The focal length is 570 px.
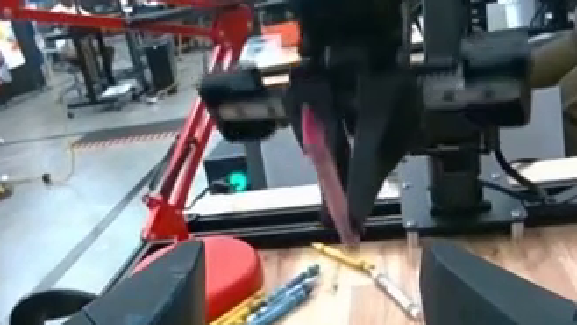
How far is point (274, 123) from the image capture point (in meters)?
0.357

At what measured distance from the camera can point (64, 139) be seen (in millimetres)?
5136

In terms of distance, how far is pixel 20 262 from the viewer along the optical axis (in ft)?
9.284

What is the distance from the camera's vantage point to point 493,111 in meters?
0.316

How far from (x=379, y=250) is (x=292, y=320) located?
0.467 ft

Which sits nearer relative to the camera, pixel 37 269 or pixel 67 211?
pixel 37 269

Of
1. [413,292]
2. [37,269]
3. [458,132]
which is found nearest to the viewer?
[413,292]

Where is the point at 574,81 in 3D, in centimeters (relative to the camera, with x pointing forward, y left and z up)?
(160.9, -79.3, 22.4)

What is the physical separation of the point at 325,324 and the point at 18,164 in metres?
4.591

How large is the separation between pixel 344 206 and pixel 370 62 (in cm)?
8.2

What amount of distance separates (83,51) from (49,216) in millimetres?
2797

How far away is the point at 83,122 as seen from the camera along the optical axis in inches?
216.29

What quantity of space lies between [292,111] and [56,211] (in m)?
3.452

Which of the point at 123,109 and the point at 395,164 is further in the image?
the point at 123,109

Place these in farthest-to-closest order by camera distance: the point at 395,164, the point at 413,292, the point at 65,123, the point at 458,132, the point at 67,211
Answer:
the point at 65,123
the point at 67,211
the point at 458,132
the point at 413,292
the point at 395,164

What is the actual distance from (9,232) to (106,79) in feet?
9.354

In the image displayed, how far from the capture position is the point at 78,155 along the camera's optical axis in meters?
4.613

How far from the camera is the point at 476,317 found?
85 mm

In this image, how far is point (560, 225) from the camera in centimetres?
60.4

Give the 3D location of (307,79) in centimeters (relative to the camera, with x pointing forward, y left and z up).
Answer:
(31.2, -1.0, 4.5)

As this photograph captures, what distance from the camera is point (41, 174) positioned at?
13.822 feet

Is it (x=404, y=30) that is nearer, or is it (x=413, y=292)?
(x=404, y=30)

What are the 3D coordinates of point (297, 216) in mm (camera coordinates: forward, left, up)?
(703, -10, -67)
